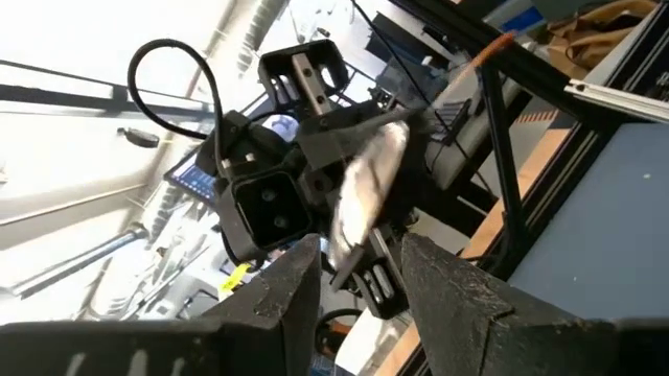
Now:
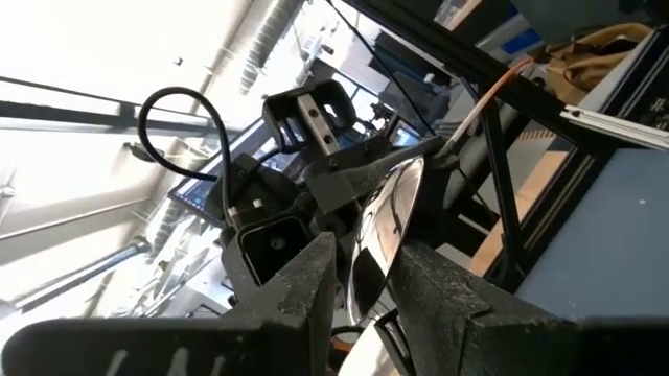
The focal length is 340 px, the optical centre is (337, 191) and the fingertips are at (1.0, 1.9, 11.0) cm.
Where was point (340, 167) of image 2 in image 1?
[330, 127]
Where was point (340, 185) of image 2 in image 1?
[329, 144]
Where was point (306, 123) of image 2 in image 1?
[300, 82]
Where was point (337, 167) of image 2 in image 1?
[327, 127]
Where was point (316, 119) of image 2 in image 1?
[309, 79]
